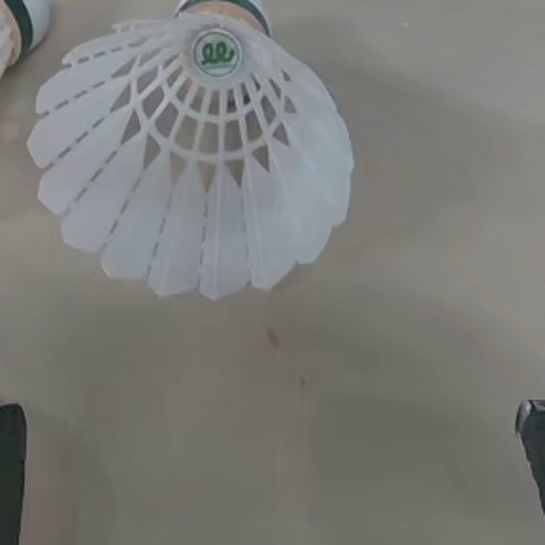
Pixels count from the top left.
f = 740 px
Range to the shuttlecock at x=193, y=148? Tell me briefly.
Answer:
The shuttlecock at x=193, y=148 sits 18.2 centimetres from the camera.
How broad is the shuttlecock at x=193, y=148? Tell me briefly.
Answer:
The shuttlecock at x=193, y=148 is roughly 7.3 centimetres across.
